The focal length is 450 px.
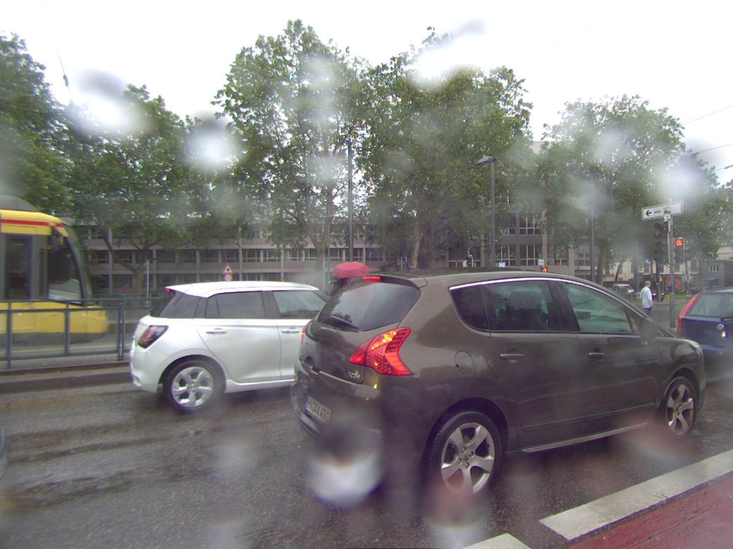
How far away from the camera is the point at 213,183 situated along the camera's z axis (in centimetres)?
3896

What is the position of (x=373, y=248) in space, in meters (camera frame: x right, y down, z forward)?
(0.92, -3.15, 56.45)

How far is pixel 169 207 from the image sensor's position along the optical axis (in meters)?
47.2

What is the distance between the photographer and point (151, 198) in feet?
150

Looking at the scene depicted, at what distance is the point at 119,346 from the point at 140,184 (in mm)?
43103

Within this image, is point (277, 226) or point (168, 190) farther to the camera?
point (168, 190)

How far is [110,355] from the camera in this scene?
25.4 ft

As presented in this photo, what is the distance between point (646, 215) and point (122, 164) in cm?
4653

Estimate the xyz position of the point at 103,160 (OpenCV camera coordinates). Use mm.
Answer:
(-27106, -11292, 48627)

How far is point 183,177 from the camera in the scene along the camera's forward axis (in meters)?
48.0

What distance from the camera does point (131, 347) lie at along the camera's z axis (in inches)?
202

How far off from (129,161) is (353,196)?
2357 cm

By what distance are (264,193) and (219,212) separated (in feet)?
55.6

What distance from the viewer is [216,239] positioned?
61.5m

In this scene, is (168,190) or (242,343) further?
(168,190)

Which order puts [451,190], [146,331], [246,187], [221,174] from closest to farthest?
[146,331] < [451,190] < [246,187] < [221,174]

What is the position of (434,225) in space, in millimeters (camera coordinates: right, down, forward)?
(8084, -5481, 52524)

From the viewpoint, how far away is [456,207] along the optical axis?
109 ft

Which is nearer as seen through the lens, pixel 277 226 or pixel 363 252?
pixel 277 226

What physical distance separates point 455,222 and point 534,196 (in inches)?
557

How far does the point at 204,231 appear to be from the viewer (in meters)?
53.3

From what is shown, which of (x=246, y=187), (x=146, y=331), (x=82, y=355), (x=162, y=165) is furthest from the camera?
(x=162, y=165)

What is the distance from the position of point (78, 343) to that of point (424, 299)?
6.70 meters
